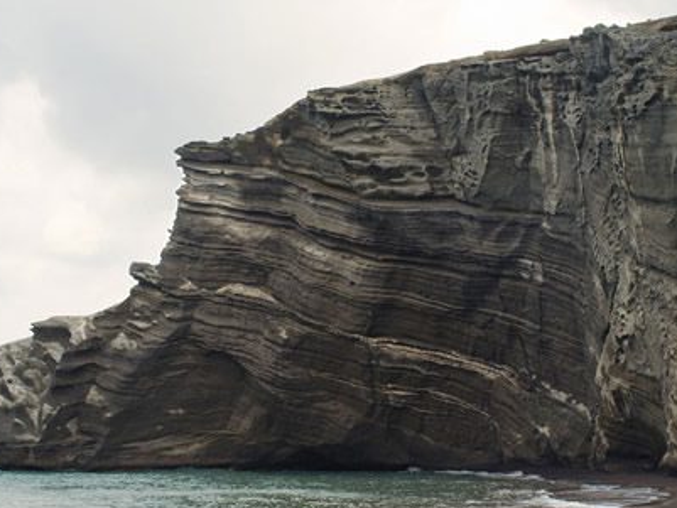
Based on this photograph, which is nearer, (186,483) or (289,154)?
(186,483)

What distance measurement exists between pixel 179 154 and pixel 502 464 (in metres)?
20.6

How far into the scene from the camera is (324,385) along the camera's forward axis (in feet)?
143

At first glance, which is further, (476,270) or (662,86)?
(476,270)

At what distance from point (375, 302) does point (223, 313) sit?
732 centimetres

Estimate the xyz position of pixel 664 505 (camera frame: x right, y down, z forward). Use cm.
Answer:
(732, 567, 2272)

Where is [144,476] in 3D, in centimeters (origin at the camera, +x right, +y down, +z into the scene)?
(-850, 975, 4306)

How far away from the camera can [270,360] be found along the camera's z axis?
43521 millimetres

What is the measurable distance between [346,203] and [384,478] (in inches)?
465

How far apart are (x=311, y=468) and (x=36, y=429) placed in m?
14.3

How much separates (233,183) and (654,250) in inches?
790

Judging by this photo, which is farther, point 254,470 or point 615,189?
point 254,470

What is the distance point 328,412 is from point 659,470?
14820mm

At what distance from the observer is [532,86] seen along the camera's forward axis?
133ft

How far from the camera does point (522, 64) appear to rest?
40723mm

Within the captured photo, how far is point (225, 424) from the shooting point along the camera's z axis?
153ft

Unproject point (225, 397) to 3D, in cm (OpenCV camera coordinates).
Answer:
(-531, 672, 4647)

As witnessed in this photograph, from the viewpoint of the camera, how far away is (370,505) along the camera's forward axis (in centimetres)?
2572

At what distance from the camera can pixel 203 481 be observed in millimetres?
38018

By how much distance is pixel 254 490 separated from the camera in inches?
1283

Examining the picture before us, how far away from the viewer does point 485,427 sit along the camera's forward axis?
4169 centimetres
